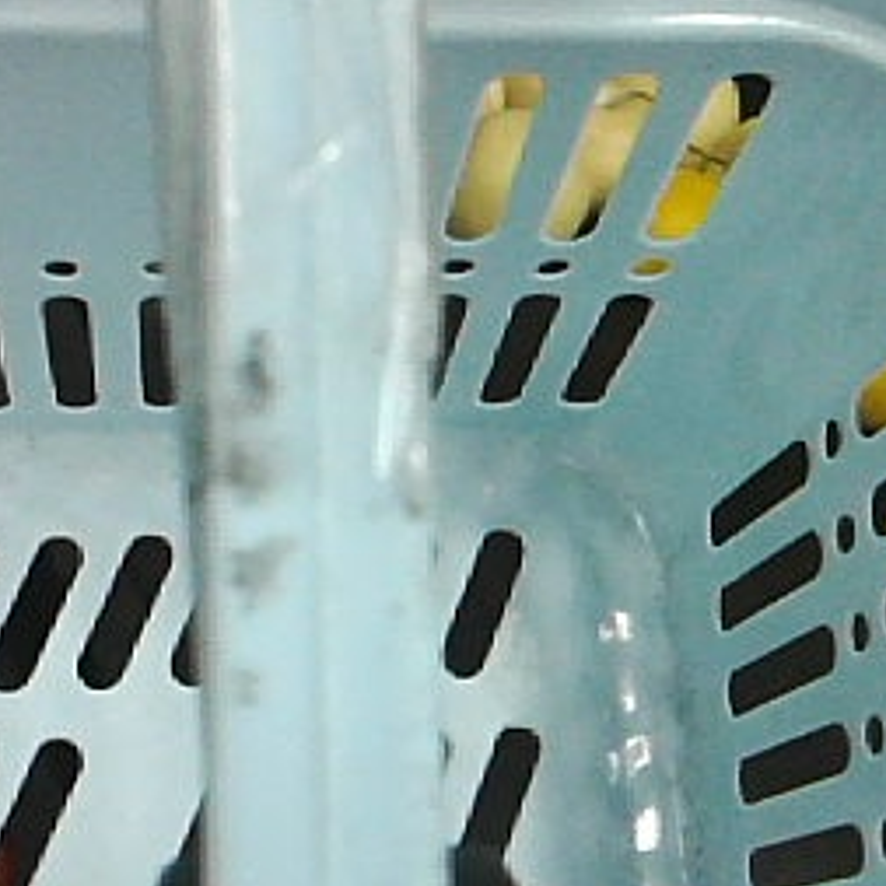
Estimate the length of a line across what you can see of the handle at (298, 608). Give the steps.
Physical size ≈ 1.2 cm
Endpoints: (193, 613), (431, 603)
Apparent size = √((431 - 193)² + (613 - 603)²) = 238 px
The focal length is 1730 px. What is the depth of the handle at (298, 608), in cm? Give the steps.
Depth = focal length × physical size / apparent size = 1730 × 1.2 / 238 = 8.7 cm
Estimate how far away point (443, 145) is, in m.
0.27
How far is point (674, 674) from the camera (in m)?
0.34
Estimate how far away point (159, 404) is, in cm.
34.4
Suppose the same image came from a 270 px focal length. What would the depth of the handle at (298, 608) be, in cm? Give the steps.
Depth = focal length × physical size / apparent size = 270 × 1.2 / 238 = 1.4 cm
